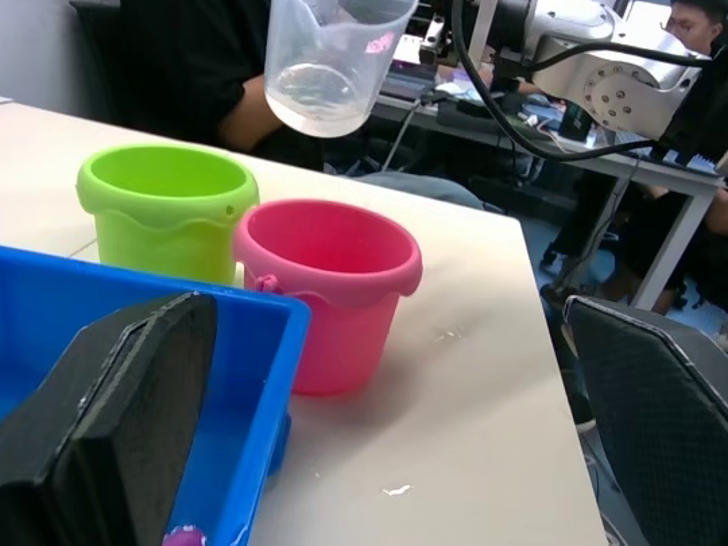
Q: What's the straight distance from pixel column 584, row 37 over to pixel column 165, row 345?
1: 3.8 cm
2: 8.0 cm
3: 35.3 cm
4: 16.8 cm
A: 3
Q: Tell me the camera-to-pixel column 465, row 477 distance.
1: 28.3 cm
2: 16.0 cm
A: 1
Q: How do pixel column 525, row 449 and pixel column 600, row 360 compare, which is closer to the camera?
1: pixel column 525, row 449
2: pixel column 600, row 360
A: 2
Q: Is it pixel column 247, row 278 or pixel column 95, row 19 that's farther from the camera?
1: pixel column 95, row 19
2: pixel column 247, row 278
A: 1
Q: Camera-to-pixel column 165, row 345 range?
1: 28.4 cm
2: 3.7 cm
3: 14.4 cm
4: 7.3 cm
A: 4
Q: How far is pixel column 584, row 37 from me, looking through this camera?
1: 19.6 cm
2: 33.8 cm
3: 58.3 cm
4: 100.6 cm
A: 2
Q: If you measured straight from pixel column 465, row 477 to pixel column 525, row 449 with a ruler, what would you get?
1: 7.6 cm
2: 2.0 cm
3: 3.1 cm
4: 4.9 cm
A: 4
